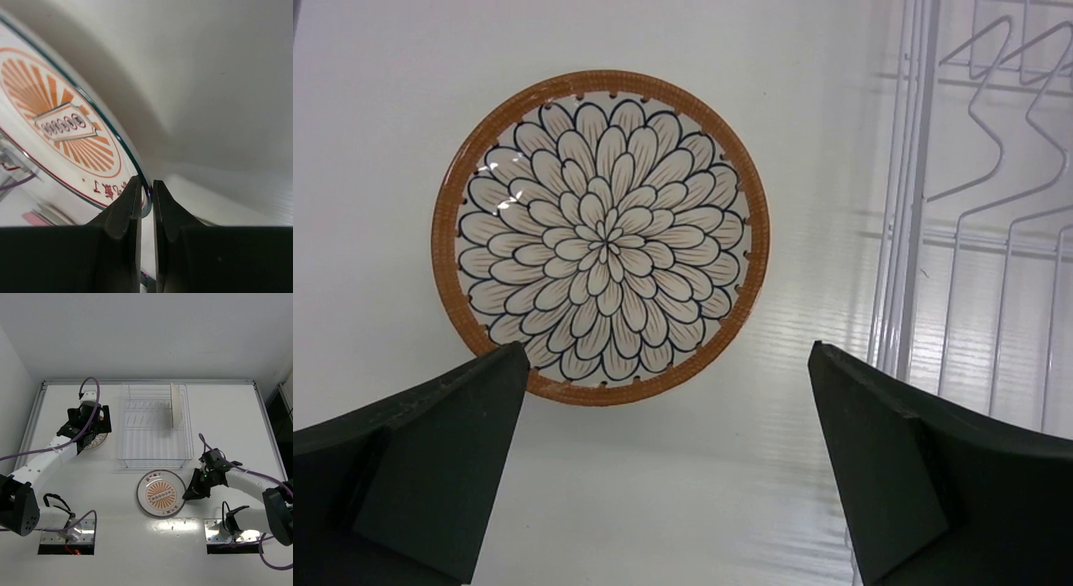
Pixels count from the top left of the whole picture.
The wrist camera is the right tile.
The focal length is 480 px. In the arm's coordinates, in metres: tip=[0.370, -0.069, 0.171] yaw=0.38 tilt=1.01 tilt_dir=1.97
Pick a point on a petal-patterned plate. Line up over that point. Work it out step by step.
Petal-patterned plate: pixel (601, 238)
Where the gripper would land: (682, 355)
Error right in the picture ~ -0.054 m
Error up in the picture ~ 0.076 m
Picture right, in the arm's axes = (cos(yaw), sin(yaw)) = (cos(0.38), sin(0.38)) = (0.929, 0.371)
Picture up, in the arm's axes = (-sin(yaw), cos(yaw)) = (-0.371, 0.929)
Move = error right * picture right + error up * picture up = -0.054 * (0.929, 0.371) + 0.076 * (-0.371, 0.929) = (-0.078, 0.051) m
Target = tip + move = (0.370, -0.069) + (-0.078, 0.051) = (0.292, -0.018) m
Distance to move = sqrt((-0.078)**2 + 0.051**2) = 0.093 m
Lined up before moving (within 0.02 m)? 0.093 >= 0.02, so no
